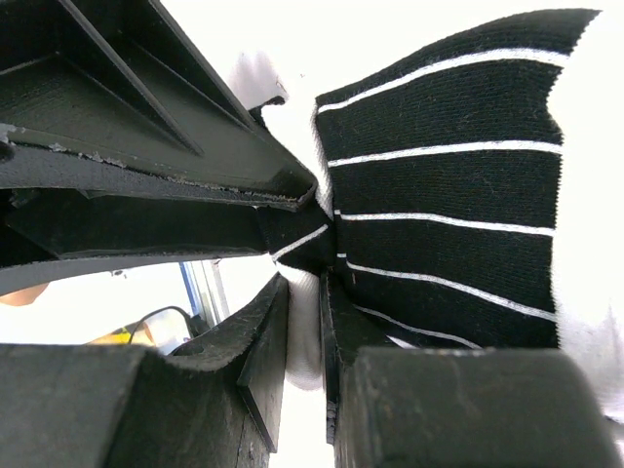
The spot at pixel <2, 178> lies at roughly 81 millimetres from the camera.
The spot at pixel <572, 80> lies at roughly 62 millimetres from the camera.
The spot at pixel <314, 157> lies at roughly 123 millimetres from the camera.
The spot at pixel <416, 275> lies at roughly 108 millimetres from the camera.
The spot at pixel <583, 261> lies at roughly 72 millimetres from the camera.
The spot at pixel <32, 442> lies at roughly 30 millimetres from the camera.
